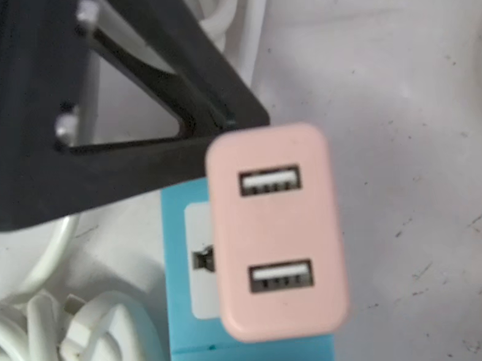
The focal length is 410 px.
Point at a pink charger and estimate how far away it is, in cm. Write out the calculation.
Pixel: (270, 171)
Edge pixels: (263, 128), (289, 337)
Apparent size = √((289 - 263)² + (337 - 128)²) = 211 px
Physical size ≈ 4.2 cm
Distance from the camera = focal length × physical size / apparent size = 410 × 4.2 / 211 = 8.2 cm
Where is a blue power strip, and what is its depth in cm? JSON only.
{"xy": [204, 350], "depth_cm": 11.7}
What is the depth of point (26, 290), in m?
0.160
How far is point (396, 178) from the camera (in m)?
0.158
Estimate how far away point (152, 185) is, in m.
0.101
